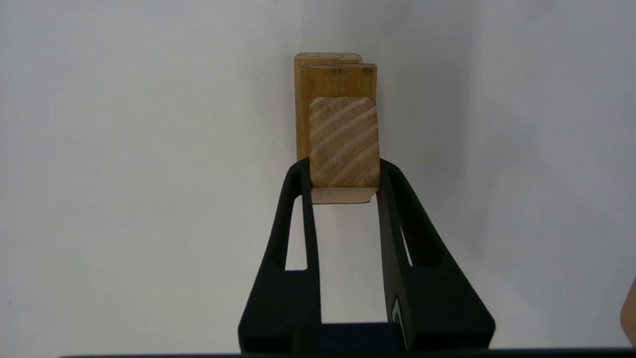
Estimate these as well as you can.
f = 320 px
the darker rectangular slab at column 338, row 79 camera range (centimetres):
12
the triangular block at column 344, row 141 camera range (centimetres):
11
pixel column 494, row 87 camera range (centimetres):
16
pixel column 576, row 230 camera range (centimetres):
20
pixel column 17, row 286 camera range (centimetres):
25
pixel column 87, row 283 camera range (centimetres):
25
